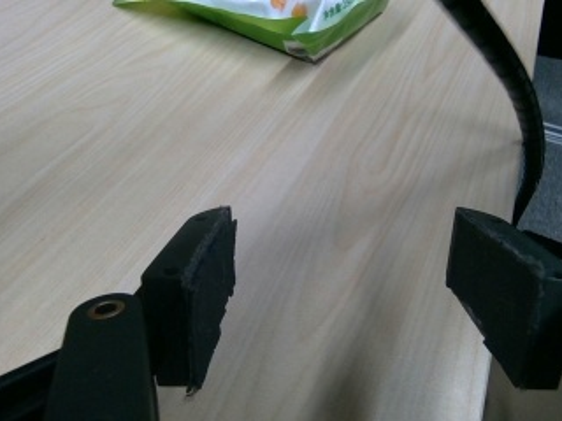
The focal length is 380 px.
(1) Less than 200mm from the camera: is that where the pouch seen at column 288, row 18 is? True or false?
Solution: false
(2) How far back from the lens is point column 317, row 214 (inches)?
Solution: 7.2in from the camera.
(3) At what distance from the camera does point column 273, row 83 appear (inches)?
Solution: It's roughly 9.9in from the lens.
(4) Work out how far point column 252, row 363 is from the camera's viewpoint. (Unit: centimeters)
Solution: It's about 14.2cm away.
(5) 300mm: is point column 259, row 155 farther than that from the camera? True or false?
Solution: false
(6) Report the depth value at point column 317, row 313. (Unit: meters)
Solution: Somewhere near 0.153m.
